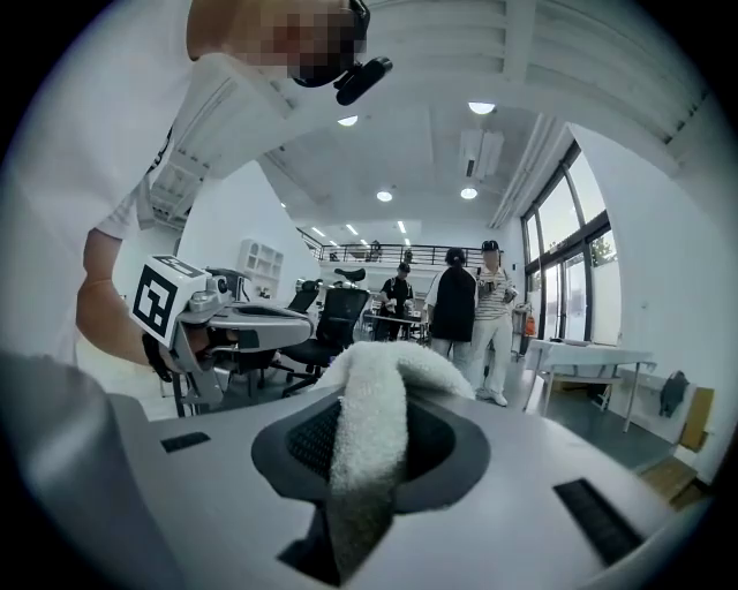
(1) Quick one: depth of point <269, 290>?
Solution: around 13.0 feet
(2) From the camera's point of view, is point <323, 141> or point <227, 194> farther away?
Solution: point <323, 141>
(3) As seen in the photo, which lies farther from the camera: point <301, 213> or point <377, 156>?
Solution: point <301, 213>
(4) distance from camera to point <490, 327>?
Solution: around 5.0 feet
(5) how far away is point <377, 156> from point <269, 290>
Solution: around 17.4 feet
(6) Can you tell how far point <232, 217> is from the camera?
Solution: around 8.6 feet
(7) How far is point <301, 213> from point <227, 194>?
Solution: around 20.2 feet
